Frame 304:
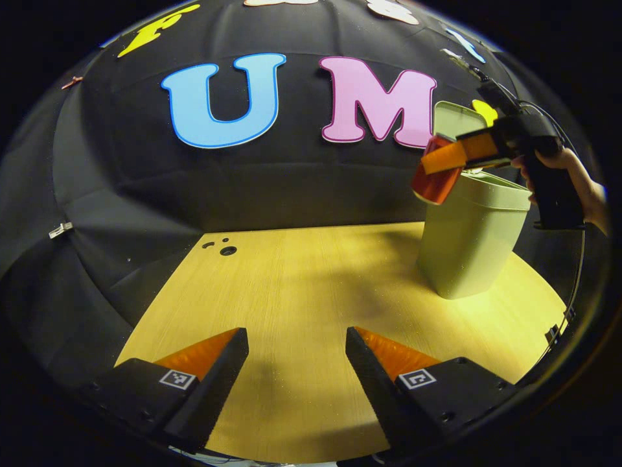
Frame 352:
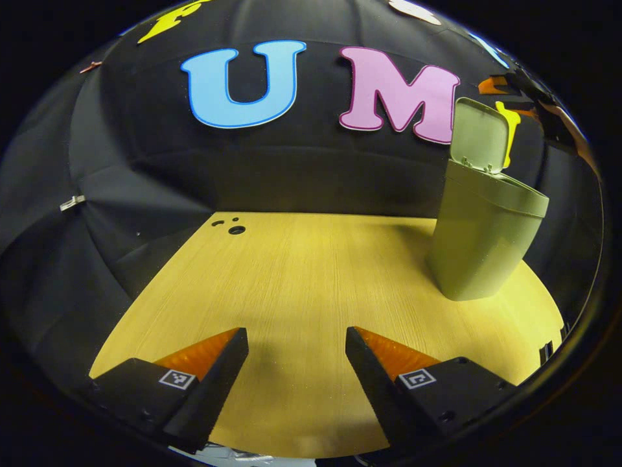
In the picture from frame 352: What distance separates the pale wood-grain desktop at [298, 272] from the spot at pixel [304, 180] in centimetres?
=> 30.2
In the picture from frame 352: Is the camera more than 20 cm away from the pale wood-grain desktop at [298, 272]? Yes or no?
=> yes
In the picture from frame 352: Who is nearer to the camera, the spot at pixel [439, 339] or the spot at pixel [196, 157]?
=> spot at pixel [439, 339]
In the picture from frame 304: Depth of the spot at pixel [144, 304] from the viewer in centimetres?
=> 55.0
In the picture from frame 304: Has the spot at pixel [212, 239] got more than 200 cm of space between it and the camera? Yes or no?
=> no
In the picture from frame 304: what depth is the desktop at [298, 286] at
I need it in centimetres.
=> 45.5
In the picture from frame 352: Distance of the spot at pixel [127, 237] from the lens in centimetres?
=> 51.0
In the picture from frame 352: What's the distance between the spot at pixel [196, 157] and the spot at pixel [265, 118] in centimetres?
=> 23.9
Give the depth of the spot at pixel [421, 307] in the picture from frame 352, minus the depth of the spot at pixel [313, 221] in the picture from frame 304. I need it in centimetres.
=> -29.8
